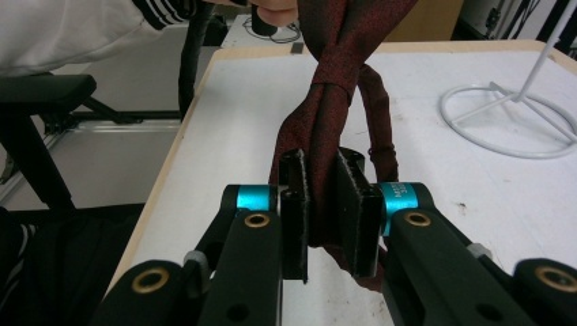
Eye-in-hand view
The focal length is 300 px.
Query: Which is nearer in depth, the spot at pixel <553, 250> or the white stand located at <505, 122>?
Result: the spot at pixel <553, 250>
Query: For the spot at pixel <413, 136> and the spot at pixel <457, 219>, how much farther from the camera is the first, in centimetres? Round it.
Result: approx. 8cm
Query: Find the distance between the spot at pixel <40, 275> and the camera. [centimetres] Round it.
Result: approx. 35cm
